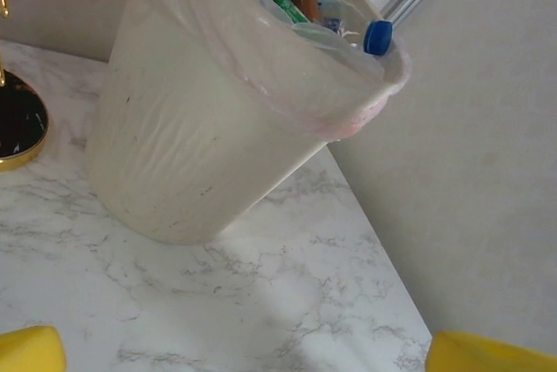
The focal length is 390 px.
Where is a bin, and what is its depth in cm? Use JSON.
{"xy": [194, 142], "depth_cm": 33.2}
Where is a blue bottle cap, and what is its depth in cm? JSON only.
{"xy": [378, 36], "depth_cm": 38.8}
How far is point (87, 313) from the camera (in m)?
0.384
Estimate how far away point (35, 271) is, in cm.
37.8
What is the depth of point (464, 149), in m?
0.692
